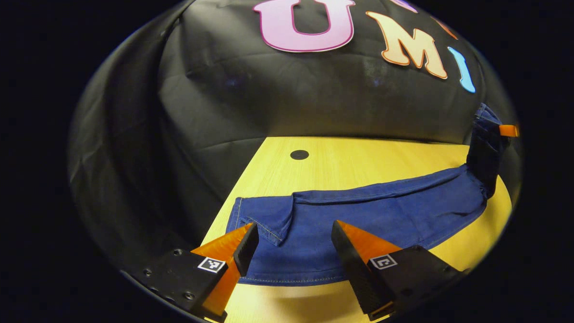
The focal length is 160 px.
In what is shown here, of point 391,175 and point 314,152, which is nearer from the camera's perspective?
point 391,175

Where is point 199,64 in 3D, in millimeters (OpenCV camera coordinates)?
(-319, -392, 375)

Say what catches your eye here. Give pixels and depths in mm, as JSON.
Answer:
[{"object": "jeans", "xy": [370, 217], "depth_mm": 226}]

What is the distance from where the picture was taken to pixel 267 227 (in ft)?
0.74

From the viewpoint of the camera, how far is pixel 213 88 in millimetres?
435

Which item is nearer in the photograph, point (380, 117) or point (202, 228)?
point (380, 117)

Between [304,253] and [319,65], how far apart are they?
509mm

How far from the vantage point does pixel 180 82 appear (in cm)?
40.4

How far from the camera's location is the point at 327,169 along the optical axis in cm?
36.7

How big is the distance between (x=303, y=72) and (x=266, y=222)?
44.5 cm

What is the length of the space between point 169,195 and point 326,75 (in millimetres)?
717

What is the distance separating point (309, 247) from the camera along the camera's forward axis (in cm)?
20.2

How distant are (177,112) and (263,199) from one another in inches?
20.37

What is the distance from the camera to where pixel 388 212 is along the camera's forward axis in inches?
8.88

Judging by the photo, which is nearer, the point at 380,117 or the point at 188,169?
the point at 380,117

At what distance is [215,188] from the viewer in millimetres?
641

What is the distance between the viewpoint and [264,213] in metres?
0.26

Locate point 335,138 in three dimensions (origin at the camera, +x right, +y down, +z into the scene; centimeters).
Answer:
(16.6, -9.2, 50.7)
